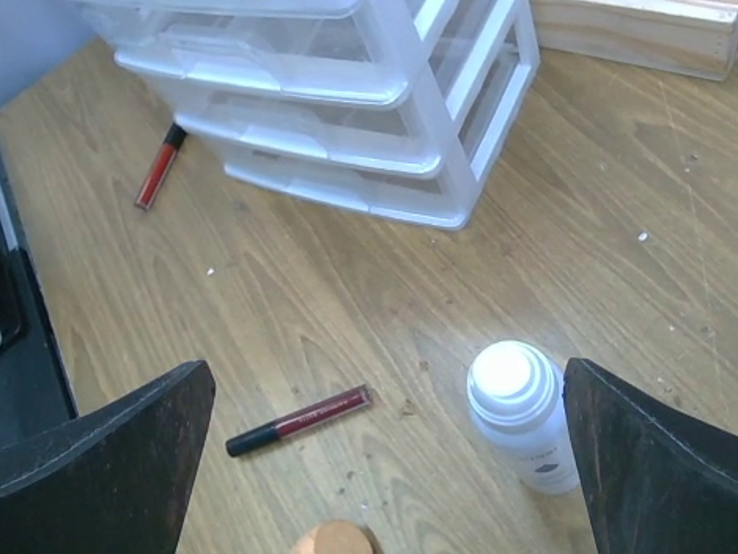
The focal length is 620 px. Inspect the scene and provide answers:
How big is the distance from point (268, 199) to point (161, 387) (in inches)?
16.19

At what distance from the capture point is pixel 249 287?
49.0 cm

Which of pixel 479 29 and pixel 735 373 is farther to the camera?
pixel 479 29

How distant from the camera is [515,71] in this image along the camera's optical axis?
469 mm

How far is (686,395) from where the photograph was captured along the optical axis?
13.21 inches

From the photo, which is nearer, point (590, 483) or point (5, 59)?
point (590, 483)

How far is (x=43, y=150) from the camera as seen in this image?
2.246 ft

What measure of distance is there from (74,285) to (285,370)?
24.6 cm

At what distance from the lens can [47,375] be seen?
52.7 cm

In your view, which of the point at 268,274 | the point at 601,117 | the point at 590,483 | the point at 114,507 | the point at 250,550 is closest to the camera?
the point at 114,507

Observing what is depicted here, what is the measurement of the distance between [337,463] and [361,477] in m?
0.019

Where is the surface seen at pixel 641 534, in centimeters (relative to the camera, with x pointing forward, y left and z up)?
(9.7, -4.5, -4.2)

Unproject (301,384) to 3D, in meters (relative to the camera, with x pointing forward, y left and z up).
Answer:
(0.433, 0.047, -0.075)

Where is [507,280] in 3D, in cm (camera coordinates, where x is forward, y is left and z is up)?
(41.0, -9.3, -0.3)

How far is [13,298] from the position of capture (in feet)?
1.896

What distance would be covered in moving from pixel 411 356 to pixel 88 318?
11.71 inches

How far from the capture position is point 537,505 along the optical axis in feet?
1.114

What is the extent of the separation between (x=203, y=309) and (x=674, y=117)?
14.88 inches

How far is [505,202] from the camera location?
438 mm

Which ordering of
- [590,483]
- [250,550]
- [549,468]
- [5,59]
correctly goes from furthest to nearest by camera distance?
1. [5,59]
2. [250,550]
3. [549,468]
4. [590,483]

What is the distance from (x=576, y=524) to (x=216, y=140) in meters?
0.381

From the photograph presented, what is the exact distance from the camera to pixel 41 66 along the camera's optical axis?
79.9cm

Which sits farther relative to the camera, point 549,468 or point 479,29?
point 479,29
